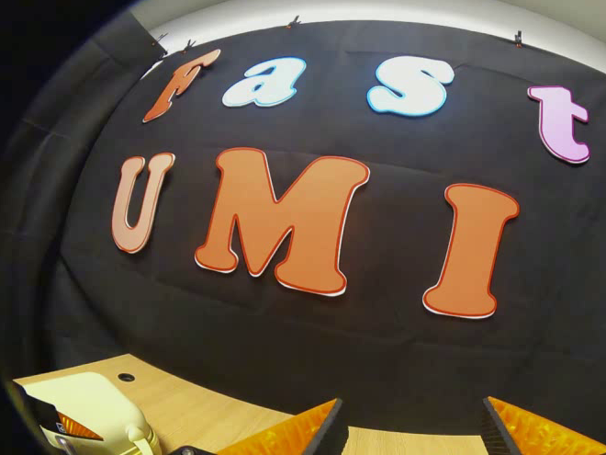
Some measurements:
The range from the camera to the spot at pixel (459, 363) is 46cm.
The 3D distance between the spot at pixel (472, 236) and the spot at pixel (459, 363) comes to 30cm.
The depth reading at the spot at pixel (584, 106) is 45cm.
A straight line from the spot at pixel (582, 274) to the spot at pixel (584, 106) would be 53cm long.
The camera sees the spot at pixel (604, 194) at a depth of 41cm.
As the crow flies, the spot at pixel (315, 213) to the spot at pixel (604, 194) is 67cm.
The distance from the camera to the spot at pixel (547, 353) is 40cm.
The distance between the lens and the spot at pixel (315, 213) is 58cm.
